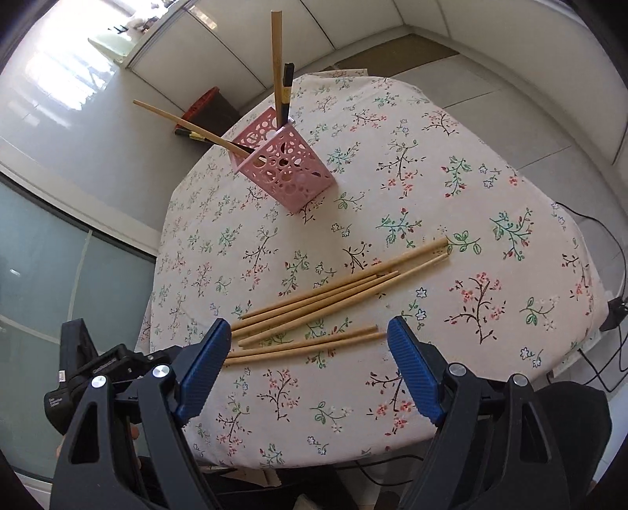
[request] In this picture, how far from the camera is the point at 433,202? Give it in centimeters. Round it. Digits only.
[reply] 21
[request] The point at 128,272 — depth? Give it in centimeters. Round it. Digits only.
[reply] 44
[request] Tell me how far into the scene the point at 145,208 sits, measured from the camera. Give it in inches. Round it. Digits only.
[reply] 25
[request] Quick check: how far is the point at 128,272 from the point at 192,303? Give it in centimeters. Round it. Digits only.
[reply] 25
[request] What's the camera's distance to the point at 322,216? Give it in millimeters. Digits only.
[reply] 272
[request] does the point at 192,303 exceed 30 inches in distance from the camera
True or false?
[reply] False.
